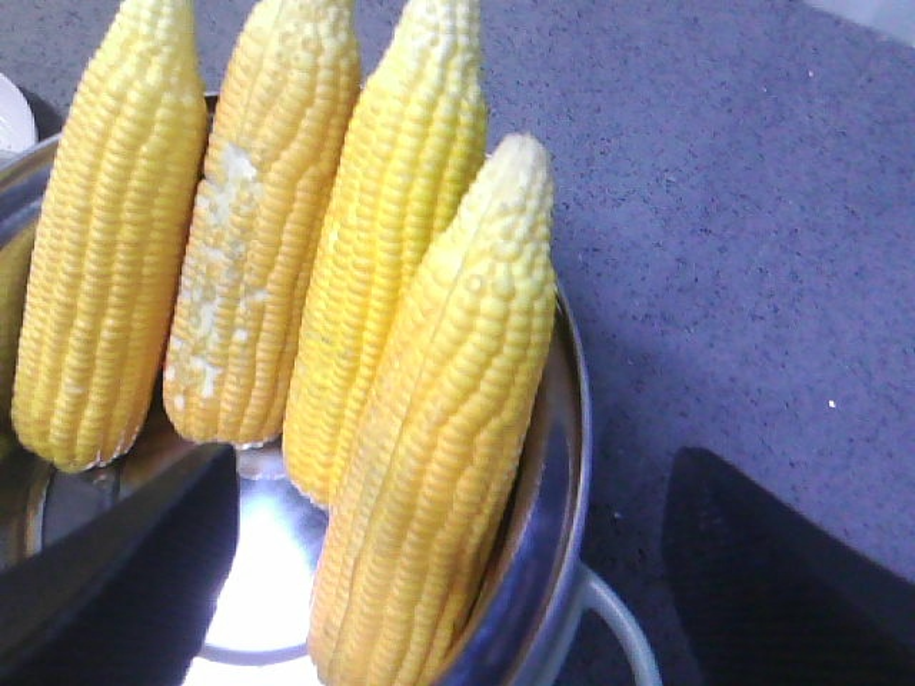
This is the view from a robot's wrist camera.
- wrist cam up-down from the tool axis to the bright yellow husked corn cob at (116, 210): 23 mm up
- EE vertical move in image to aim at the tapered cob at (415, 146): Up
